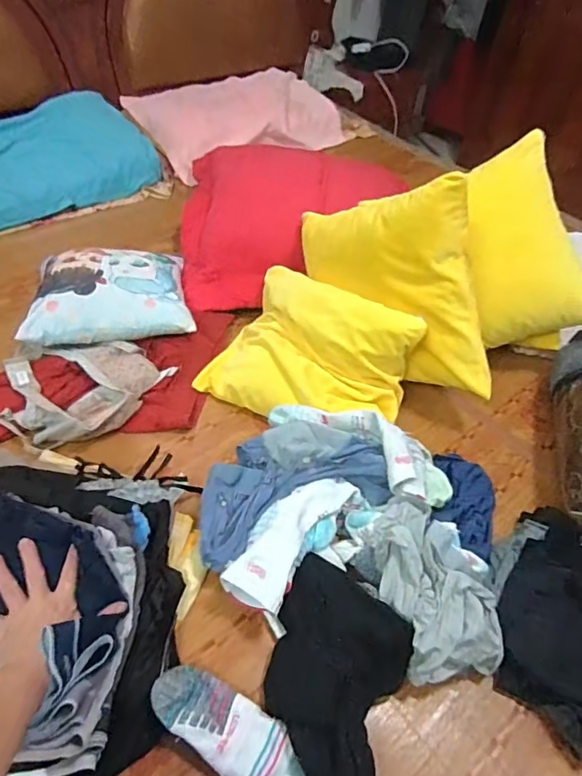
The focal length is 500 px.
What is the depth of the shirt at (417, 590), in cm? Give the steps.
Opposite edges: (399, 495), (485, 676)
Actual size ≈ 25.7 cm
Size in pixels = sqrt((485 - 399)^2 + (676 - 495)^2) = 200 px
Distance from the camera = focal length * actual size / size in pixels = 500 * 25.7 / 200 = 64.2 cm
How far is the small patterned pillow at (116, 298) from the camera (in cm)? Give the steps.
Opposite edges: (14, 338), (195, 322)
Actual size ≈ 35.8 cm
Size in pixels = sqrt((195 - 14)^2 + (338 - 322)^2) = 182 px
Distance from the camera = focal length * actual size / size in pixels = 500 * 35.8 / 182 = 98.4 cm
